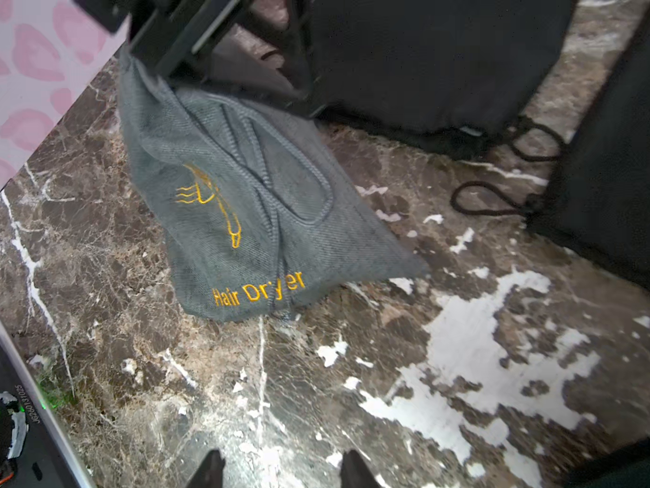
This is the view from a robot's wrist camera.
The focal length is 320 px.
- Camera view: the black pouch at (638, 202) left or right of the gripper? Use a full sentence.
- Aligning the TCP with the black pouch at (638, 202) requires a shift to the right.
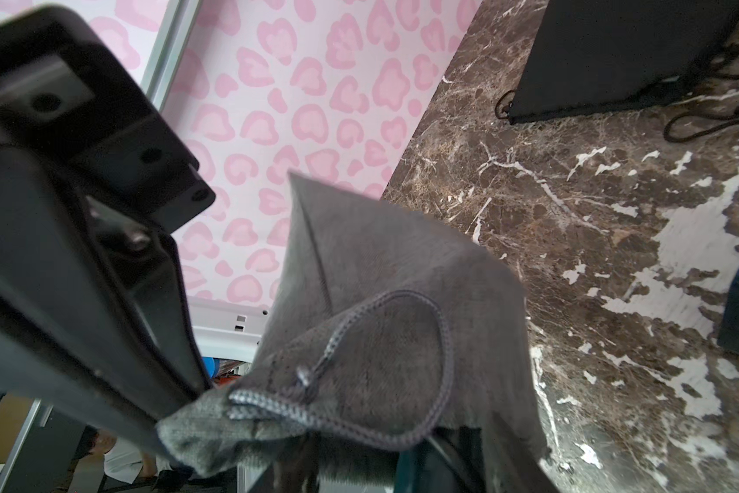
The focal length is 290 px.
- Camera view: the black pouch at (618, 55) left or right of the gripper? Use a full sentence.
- Aligning the TCP with the black pouch at (618, 55) requires a shift to the right.
